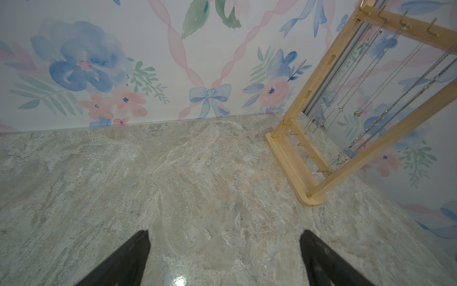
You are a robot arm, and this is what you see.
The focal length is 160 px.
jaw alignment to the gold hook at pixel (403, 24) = 280 millimeters to the right, 134 millimeters up
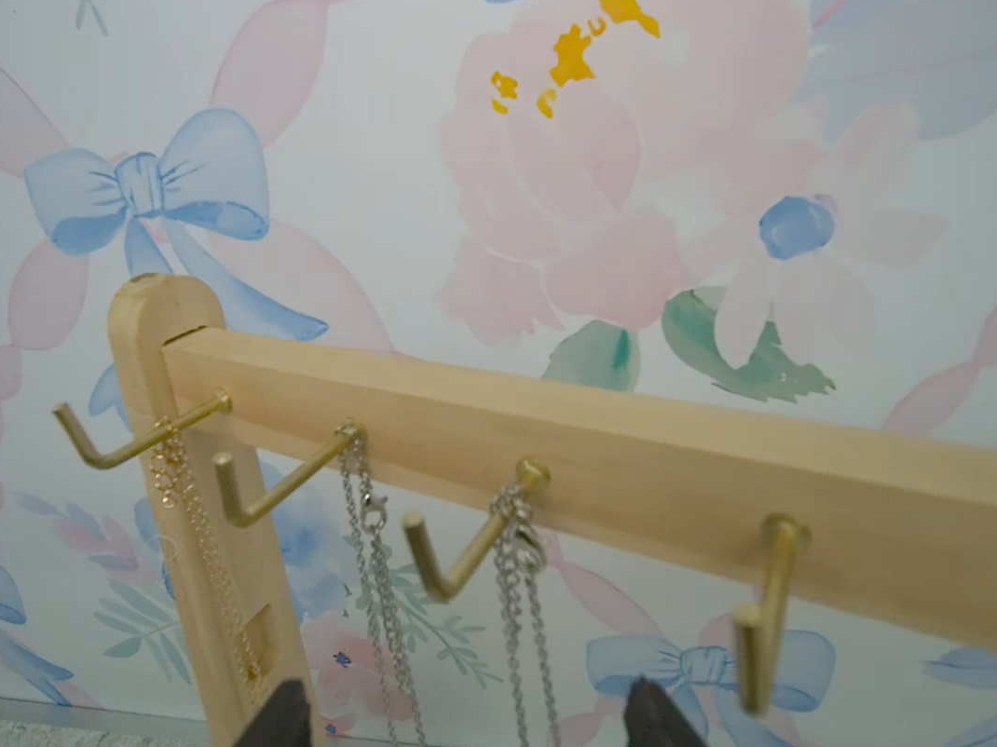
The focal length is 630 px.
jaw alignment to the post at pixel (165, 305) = 79 millimeters to the left, 28 millimeters up
